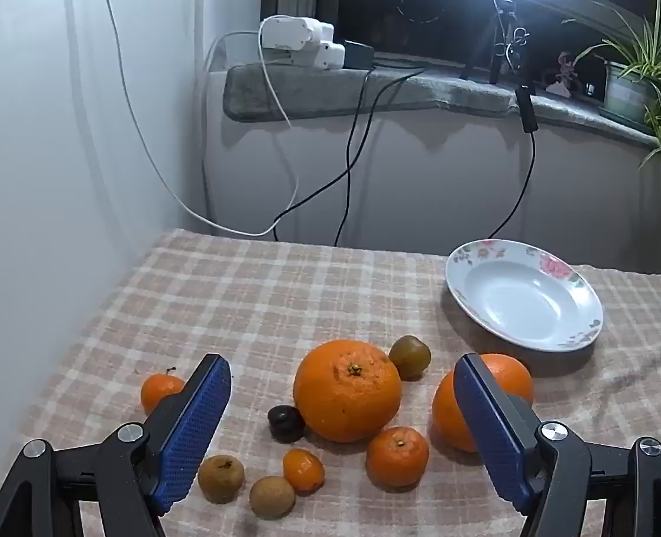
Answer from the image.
**Question:** From where this photo was taken, how far away is the spot at pixel (397, 450)?
(A) 33.5 cm (B) 11.1 cm (C) 19.3 cm
**Answer:** C

**Question:** From where this photo was taken, how far away is the spot at pixel (63, 325)?
(A) 14.0 cm (B) 26.5 cm (C) 95.3 cm (D) 50.3 cm
**Answer:** B

**Question:** From where this photo was taken, how far away is the spot at pixel (244, 55)?
(A) 99.2 cm (B) 58.9 cm
**Answer:** B

